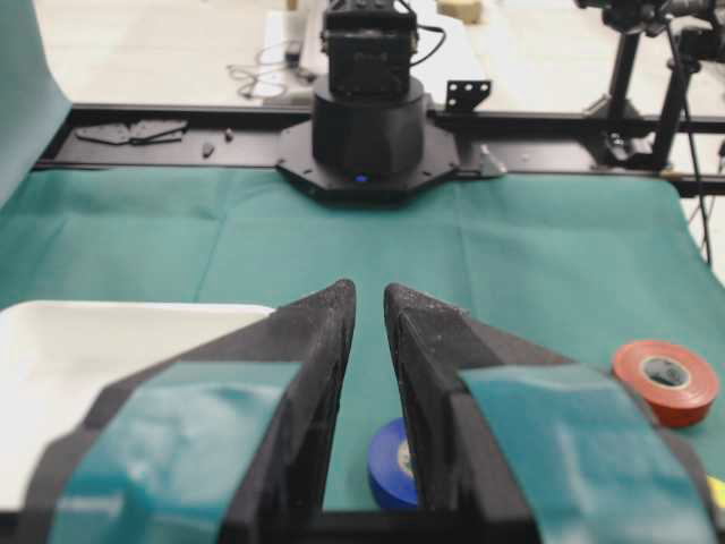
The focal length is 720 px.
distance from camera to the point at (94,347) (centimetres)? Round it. 56 cm
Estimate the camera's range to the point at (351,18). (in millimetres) 705 mm
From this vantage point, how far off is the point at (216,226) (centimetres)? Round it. 74 cm
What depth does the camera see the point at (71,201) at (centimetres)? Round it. 78 cm
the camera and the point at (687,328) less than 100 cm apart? yes
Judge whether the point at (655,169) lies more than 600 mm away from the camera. yes
